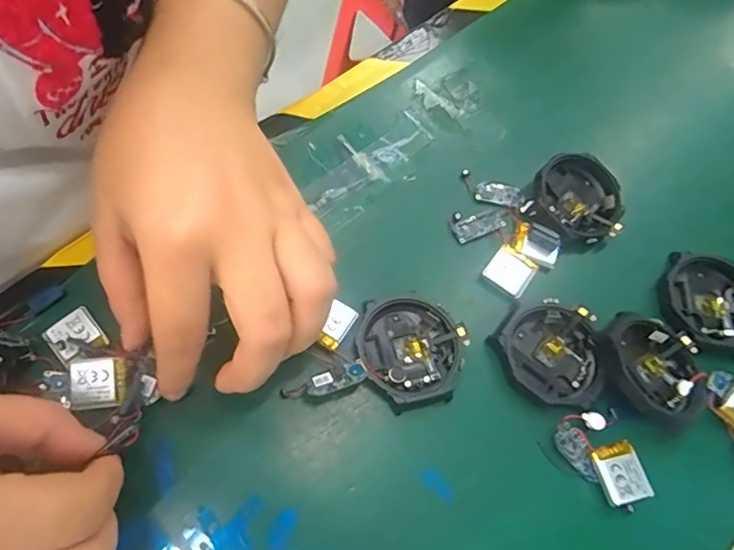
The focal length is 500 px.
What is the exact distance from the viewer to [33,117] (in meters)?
0.19

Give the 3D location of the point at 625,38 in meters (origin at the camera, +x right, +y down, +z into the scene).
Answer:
(0.221, -0.203, 0.450)

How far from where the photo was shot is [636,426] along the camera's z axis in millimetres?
236

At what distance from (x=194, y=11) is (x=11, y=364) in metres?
0.17

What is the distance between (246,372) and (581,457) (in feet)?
0.50

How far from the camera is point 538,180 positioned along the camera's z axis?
0.902ft

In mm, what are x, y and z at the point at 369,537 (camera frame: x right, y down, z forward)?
(0, 109, 208)

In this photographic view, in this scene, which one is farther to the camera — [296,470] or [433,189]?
[433,189]

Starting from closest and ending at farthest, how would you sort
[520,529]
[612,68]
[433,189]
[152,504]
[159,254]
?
[159,254] → [152,504] → [520,529] → [433,189] → [612,68]

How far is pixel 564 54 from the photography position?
1.634 ft

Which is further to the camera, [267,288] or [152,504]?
[152,504]

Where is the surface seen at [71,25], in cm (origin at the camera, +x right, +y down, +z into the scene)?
(-10.6, -8.9, 17.1)

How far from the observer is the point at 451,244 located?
10.64 inches

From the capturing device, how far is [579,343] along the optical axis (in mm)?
252

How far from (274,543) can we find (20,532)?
0.10 meters

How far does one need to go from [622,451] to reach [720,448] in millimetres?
51

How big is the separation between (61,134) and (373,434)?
0.19 m

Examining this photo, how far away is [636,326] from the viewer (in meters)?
0.25

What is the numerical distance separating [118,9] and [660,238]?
499 millimetres

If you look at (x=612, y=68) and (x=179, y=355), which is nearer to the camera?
(x=179, y=355)

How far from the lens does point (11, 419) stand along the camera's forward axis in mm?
164

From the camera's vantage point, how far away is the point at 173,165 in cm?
17.4

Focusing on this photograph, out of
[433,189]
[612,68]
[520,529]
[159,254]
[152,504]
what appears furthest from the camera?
[612,68]
